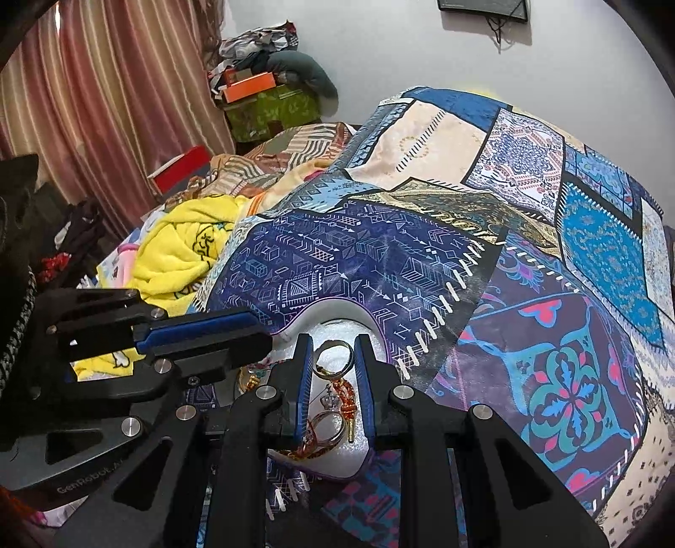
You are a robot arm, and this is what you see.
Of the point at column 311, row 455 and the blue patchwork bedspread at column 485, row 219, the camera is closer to the point at column 311, row 455.
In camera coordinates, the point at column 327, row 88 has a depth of 124.1 cm.
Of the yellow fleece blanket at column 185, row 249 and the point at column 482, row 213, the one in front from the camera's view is the point at column 482, row 213.
